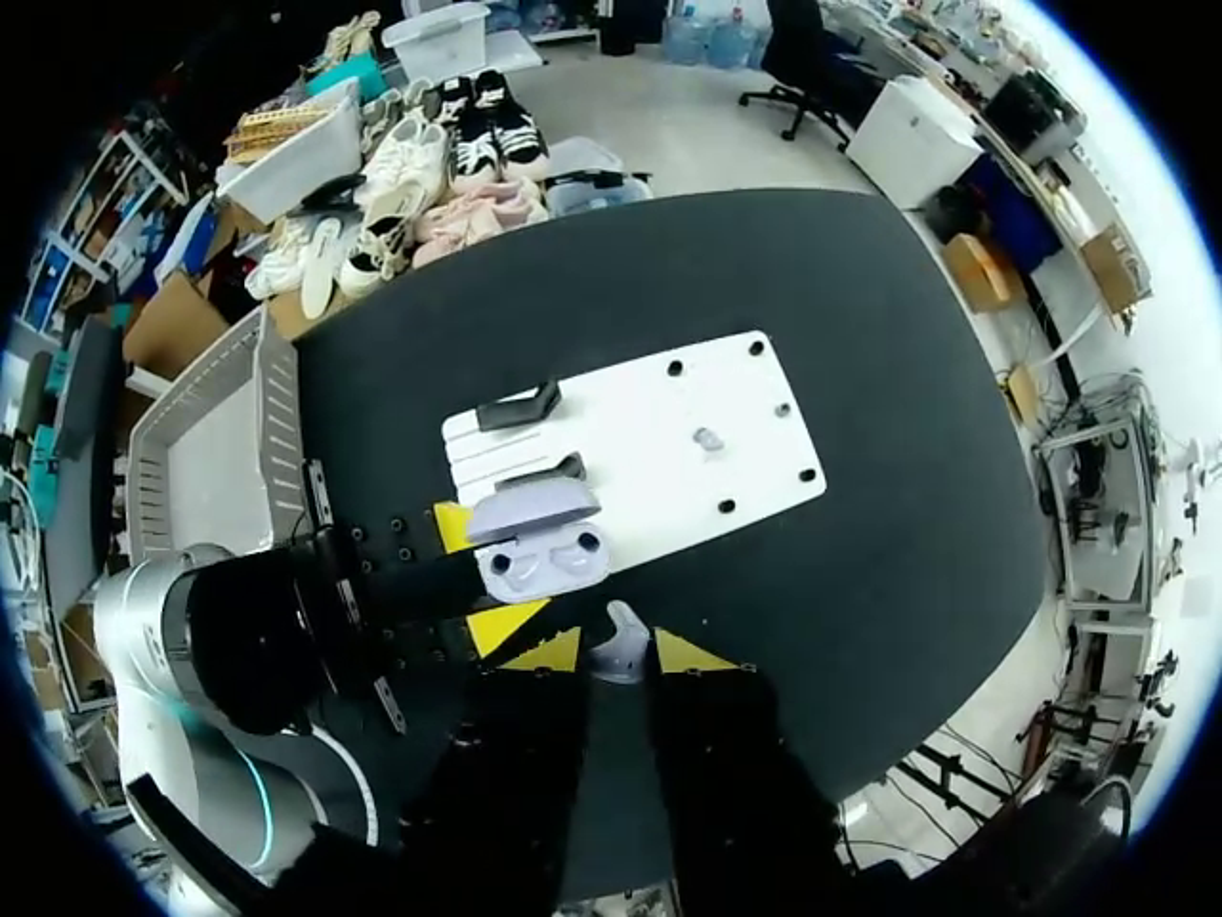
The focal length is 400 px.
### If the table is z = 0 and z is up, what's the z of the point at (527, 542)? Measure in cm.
about 17 cm

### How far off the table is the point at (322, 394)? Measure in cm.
about 0 cm

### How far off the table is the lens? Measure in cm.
about 32 cm

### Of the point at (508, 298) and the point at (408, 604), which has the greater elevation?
the point at (408, 604)

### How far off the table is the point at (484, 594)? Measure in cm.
about 17 cm

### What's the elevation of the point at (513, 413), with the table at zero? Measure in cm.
about 3 cm

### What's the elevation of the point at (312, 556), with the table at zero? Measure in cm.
about 18 cm

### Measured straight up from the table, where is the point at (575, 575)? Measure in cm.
about 17 cm

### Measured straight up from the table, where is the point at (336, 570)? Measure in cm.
about 18 cm

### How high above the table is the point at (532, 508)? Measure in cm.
about 19 cm

